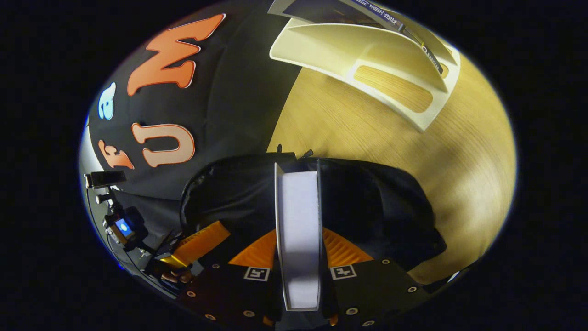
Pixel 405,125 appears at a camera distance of 17.6 centimeters.
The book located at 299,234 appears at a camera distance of 10.6 centimeters.
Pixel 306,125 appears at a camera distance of 43.6 centimeters.
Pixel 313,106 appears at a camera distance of 40.0 centimeters.
